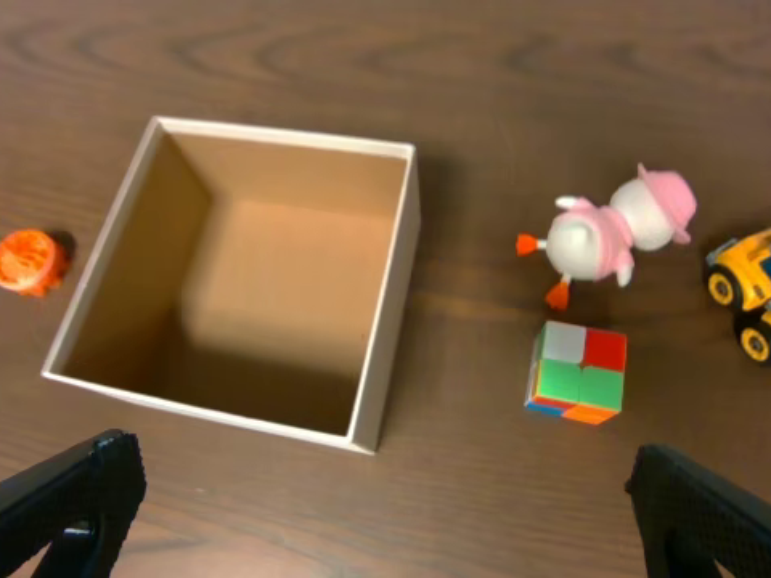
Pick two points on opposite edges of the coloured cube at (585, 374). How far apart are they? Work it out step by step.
Real span: about 5.4 cm
Edge pixels: (532, 365), (624, 382)
Apparent span = sqrt((624 - 532)^2 + (382 - 365)^2) = 94 px
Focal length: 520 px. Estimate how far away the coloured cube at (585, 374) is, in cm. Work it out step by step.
Depth = focal length * real span / apparent span = 520 * 5.4 / 94 = 29.9 cm
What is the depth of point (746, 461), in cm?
33.4
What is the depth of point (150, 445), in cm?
37.8
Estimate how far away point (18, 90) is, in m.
0.524
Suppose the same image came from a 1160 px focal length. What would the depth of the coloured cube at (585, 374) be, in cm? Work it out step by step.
Depth = focal length * real span / apparent span = 1160 * 5.4 / 94 = 66.6 cm
